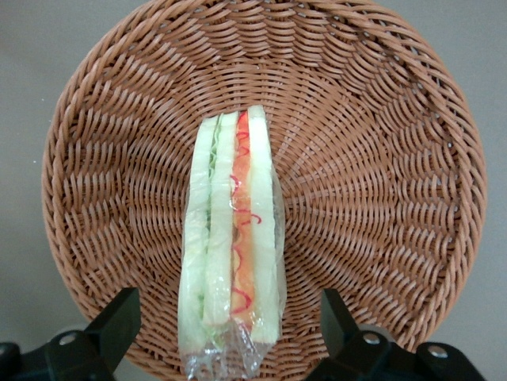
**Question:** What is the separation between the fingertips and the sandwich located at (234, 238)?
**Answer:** 30 mm

